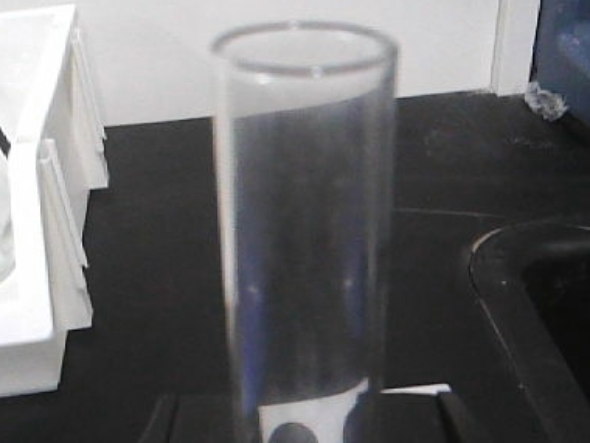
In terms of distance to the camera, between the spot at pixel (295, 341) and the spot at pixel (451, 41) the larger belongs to the spot at pixel (451, 41).
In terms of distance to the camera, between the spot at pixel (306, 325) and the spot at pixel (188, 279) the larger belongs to the spot at pixel (188, 279).
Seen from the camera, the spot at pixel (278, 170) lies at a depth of 3 inches.
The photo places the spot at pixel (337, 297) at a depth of 3 inches.
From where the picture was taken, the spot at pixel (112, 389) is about 14 inches away.
